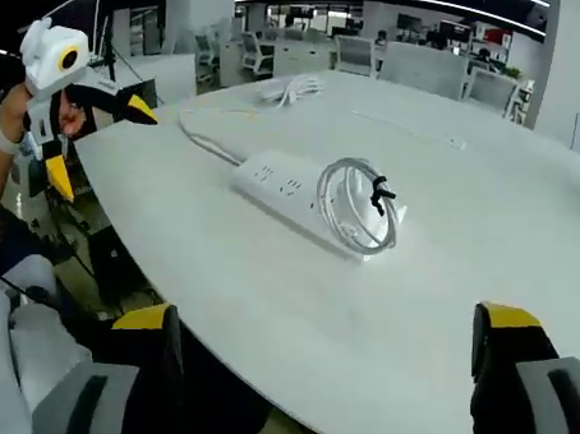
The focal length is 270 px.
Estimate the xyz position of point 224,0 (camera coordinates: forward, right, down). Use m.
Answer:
(3.730, -1.407, -3.939)

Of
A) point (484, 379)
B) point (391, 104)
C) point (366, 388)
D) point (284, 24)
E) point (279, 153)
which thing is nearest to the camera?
point (484, 379)

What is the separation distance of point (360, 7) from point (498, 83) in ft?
12.96

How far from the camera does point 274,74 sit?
3.06 meters

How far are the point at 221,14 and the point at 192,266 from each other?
537.2 cm

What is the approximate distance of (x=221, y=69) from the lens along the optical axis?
3627 mm

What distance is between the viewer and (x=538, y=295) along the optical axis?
0.19 m

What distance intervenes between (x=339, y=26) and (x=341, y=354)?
5761mm

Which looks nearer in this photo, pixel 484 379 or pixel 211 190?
pixel 484 379

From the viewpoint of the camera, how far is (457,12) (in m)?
3.16

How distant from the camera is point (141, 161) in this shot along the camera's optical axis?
16.33 inches

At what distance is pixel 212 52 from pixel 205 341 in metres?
4.62

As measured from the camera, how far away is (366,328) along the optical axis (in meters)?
0.20

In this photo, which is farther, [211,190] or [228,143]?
[228,143]

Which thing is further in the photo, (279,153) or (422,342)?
(279,153)

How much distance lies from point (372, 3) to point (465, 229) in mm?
5582

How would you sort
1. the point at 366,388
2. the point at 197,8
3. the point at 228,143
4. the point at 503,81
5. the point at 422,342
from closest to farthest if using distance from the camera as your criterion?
the point at 366,388, the point at 422,342, the point at 228,143, the point at 503,81, the point at 197,8

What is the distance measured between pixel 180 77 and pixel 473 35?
4.94m

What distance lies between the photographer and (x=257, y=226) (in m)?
0.29

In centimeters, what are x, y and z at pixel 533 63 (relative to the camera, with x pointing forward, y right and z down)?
(279.4, 439.8, -278.7)

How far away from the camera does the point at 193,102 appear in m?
0.68

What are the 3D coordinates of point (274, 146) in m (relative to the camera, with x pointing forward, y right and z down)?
(0.455, -0.029, -0.121)

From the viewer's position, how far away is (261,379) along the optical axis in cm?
16.7
